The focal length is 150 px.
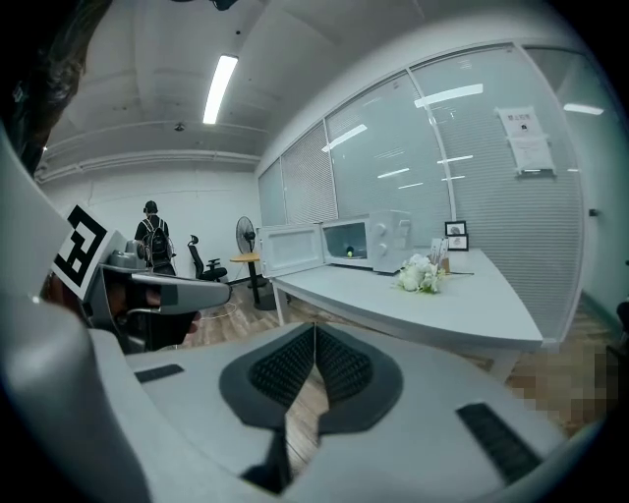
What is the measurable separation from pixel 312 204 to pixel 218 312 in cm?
196.1

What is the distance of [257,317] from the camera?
163.9 centimetres

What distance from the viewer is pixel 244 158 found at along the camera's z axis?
2685 millimetres

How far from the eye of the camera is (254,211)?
10.138ft

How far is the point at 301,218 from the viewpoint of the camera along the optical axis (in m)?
2.112

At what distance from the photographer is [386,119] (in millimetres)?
998

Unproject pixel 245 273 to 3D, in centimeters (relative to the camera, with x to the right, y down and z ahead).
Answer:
(-148.8, 50.9, 298.1)

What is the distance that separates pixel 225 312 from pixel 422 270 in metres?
2.224

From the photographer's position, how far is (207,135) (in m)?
2.200

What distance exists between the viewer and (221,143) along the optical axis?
94.88 inches

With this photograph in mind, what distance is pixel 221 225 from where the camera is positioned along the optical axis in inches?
106.58

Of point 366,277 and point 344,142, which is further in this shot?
point 344,142

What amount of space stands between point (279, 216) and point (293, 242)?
76.30 inches

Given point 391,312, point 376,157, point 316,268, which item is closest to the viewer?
point 391,312

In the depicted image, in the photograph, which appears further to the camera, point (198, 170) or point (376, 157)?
point (198, 170)

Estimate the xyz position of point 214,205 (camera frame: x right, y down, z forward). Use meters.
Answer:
(-2.036, -0.895, 2.627)

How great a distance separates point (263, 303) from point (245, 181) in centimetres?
263.6
